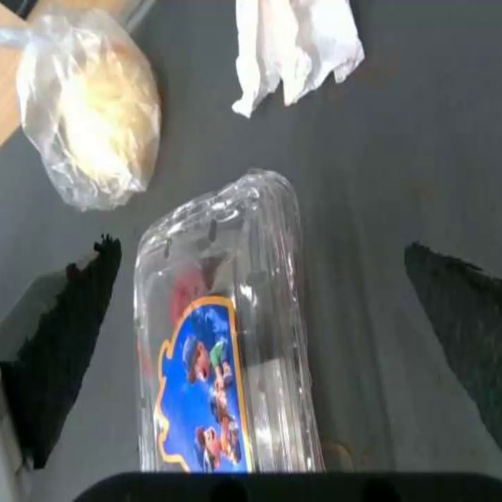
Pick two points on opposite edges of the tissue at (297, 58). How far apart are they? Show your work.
Physical span ≈ 6.7 cm
Endpoints: (236, 58), (363, 58)
Apparent span = 363 - 236 = 127 px
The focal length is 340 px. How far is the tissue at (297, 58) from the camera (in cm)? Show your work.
Depth = focal length * physical span / apparent span = 340 * 6.7 / 127 = 17.9 cm
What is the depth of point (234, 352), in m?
0.14
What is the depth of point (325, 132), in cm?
18.3
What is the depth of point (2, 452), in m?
0.06
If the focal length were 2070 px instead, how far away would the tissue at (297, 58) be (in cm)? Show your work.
Depth = focal length * physical span / apparent span = 2070 * 6.7 / 127 = 109.2 cm
